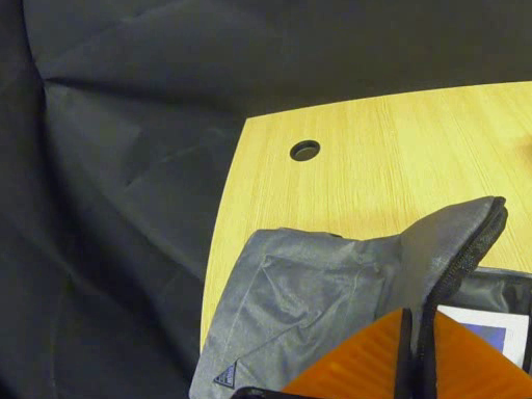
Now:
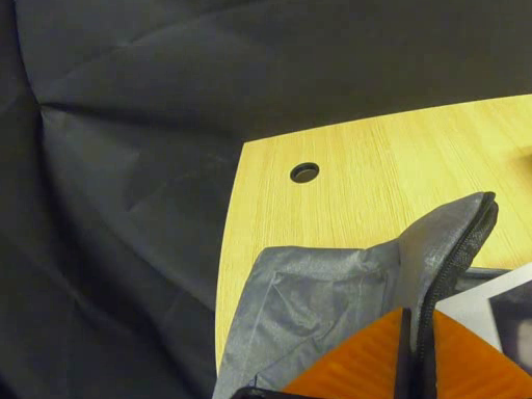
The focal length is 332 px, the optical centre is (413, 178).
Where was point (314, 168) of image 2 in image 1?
[315, 147]
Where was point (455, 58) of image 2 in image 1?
[467, 39]
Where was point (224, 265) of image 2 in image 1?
[216, 242]
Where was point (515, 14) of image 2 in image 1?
out of view
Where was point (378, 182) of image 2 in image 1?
[380, 164]
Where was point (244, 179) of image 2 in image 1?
[244, 155]
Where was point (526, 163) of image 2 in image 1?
out of view
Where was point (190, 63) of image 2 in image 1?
[193, 38]
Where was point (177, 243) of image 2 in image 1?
[176, 220]
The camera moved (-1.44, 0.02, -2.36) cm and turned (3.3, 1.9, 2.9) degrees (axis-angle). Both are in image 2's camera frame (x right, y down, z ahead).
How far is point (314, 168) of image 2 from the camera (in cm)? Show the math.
Match in image 1: (315, 147)
Lens distortion: small
Without the rotation = (315, 147) rotated by (-3.3, -1.9, -2.9) degrees = (302, 171)
Shift in x = 302 - 314 = -12 px
Pixels from centre = 302 - 413 = -111 px
Depth = (focal length × move right - pixels from centre × move ahead) / shift = (332 × (-1.44) - (-111) × (-2.36)) / (-12) = (-478.08 - 261.96) / (-12) = -740.04 / (-12) = 61.7 cm
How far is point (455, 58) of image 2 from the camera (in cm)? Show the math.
Match in image 1: (467, 39)
Lens distortion: too large to triangulate
Estimated depth ≈ 63.7 cm
